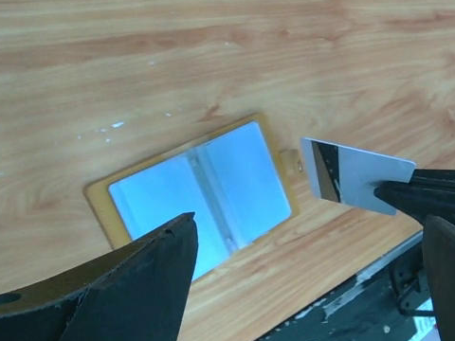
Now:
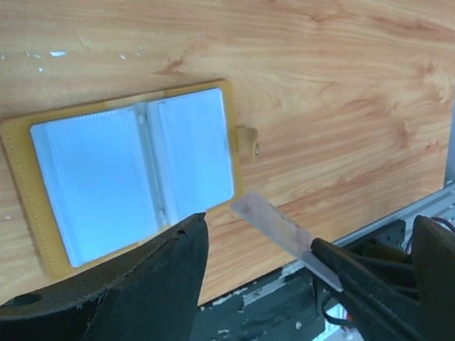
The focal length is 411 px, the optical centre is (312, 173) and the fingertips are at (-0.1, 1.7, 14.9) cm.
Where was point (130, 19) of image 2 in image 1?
[167, 82]
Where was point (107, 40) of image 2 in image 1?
[153, 104]
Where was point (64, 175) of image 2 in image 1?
[142, 222]
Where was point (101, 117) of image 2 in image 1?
[161, 167]
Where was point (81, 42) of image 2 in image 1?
[133, 111]
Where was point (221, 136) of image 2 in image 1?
[267, 163]
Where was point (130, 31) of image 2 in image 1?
[170, 92]
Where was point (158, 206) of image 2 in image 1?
[226, 235]
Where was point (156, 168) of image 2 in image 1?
[216, 202]
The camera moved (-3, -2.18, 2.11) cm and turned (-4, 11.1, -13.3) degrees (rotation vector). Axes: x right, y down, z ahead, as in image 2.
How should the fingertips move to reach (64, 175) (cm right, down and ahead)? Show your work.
Match in image 1: (142, 222)
Lens distortion: small
Corrected for the turn = (142, 222) rotated by (4, -11.1, 13.3) degrees = (36, 142)
Parallax in y = 142 - 175 = -33 px
Pixels from centre = 142 - 173 = -31 px
Depth = (focal length · move down - pixels from centre · move ahead) / parallax = (411 · (-2.18) - (-31) · 2.11) / (-33) = (-895.98 - (-65.41)) / (-33) = -830.57 / (-33) = 25.2 cm
Right of the camera ≈ -15.4 cm
Down from the camera ≈ 0.1 cm
From the fingertips = (right, down, depth) - fingertips = (-15.4, 0.1, 25.2) - (-0.1, 1.7, 14.9) = (-15.3, -1.6, 10.3) cm
Would closing now pinch that exact spot? no
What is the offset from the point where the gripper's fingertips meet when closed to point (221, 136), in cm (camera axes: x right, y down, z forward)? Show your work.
Match in image 1: (267, 163)
Lens distortion: small
Corrected for the turn = (267, 163) rotated by (4, -11.1, 13.3) degrees = (191, 113)
Parallax in x = 191 - 221 = -30 px
Pixels from centre = 191 - 312 = -121 px
Depth = (focal length · move right - pixels from centre · move ahead) / parallax = (411 · (-3) - (-121) · 2.11) / (-30) = (-1233 - (-255.31)) / (-30) = -977.69 / (-30) = 32.6 cm
Right of the camera = (x - centre x) · depth / focal length = (221 - 312) · 32.6 / 411 = -7.2 cm
Down from the camera = (y - centre y) · depth / focal length = (136 - 173) · 32.6 / 411 = -2.9 cm
From the fingertips = (right, down, depth) - fingertips = (-7.2, -2.9, 32.6) - (-0.1, 1.7, 14.9) = (-7.1, -4.6, 17.7) cm
Would closing now pinch that exact spot? no
